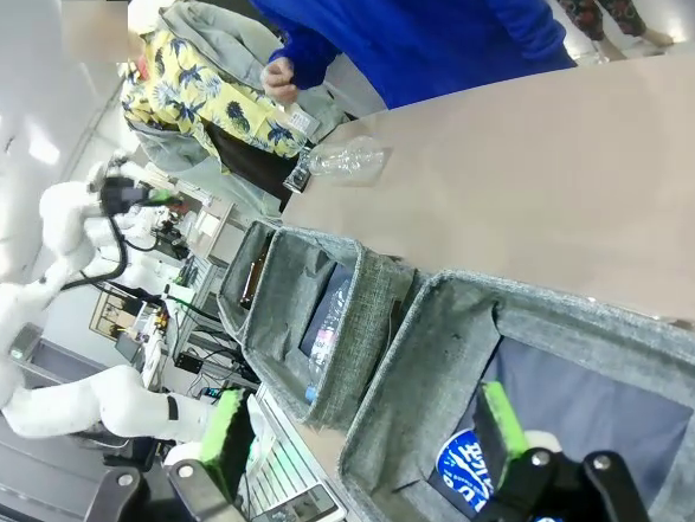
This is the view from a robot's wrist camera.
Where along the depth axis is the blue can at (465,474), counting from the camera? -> about 289 millimeters
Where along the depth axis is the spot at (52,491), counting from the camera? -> about 2660 millimeters
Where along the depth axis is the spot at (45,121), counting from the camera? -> about 3669 millimeters
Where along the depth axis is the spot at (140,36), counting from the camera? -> about 1072 millimeters
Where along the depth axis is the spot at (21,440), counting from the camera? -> about 2826 millimeters
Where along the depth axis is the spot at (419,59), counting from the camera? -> about 703 millimeters
